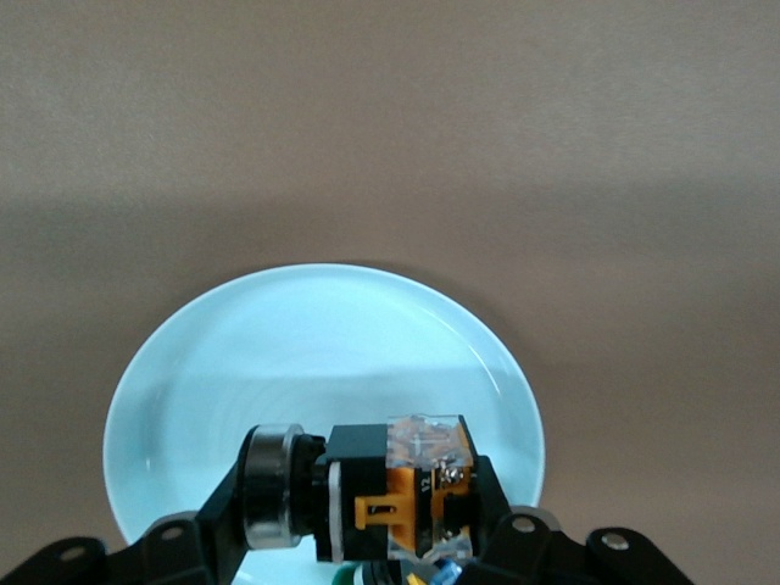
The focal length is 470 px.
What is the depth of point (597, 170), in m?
0.19
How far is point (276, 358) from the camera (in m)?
0.20
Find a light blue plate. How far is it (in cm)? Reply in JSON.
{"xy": [318, 346], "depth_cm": 20.0}
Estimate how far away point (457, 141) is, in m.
0.18
